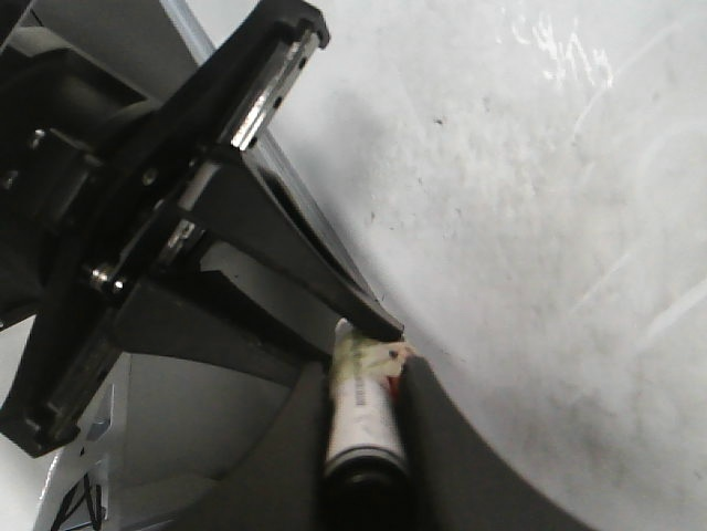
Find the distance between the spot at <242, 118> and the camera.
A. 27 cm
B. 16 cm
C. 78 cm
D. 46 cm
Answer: B
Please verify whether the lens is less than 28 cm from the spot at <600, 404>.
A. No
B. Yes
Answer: B
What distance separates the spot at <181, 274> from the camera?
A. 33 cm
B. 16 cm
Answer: B
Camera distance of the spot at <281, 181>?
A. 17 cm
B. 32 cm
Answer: A
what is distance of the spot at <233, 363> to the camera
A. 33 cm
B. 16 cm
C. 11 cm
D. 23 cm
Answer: B
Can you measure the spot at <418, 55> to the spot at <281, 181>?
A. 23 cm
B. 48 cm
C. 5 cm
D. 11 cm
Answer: D
